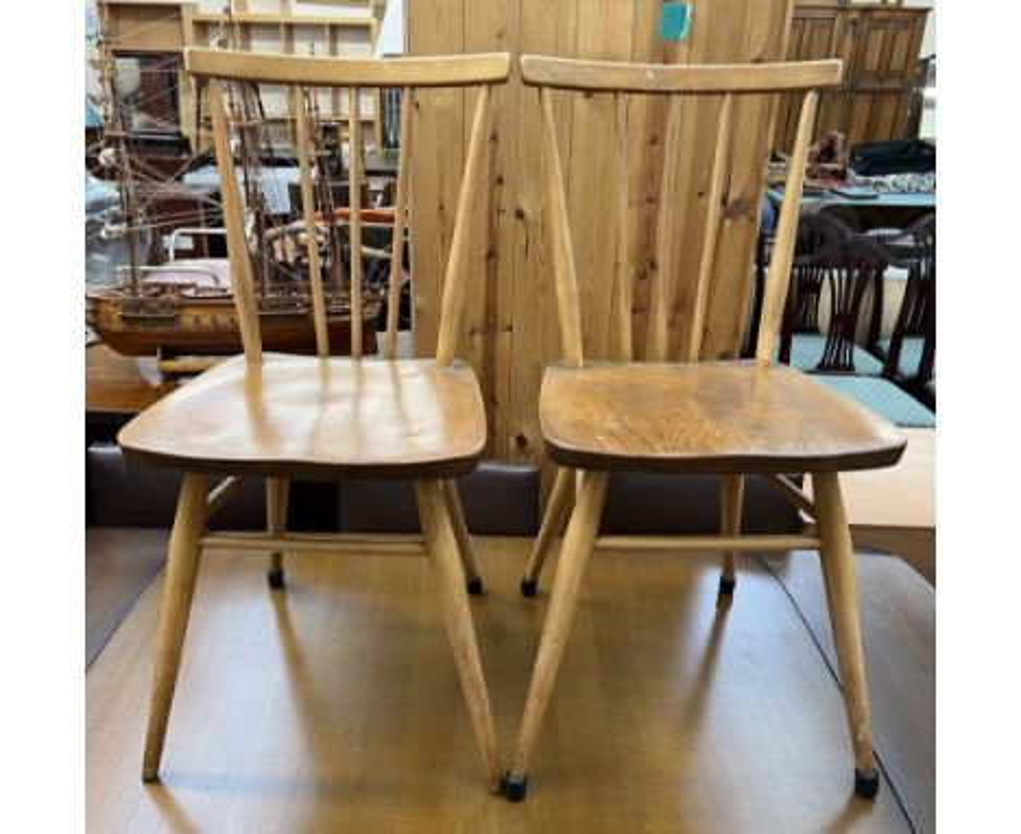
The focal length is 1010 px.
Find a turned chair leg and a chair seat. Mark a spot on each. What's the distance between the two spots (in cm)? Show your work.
Turned chair leg: at (559, 621), depth ≈ 105.8 cm
Chair seat: at (319, 420), depth ≈ 105.5 cm
Gap across the image ≈ 32.7 cm
Depth gap = 105.8 - 105.5 = 0.3 cm
Straight-line distance = √(gap across the image² + depth gap²) = √(32.7² + 0.3²) = 32.7 cm
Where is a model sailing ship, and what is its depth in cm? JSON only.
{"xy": [201, 287], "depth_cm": 194.8}
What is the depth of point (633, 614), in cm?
142.5
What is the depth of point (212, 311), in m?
1.895
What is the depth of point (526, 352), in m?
1.572
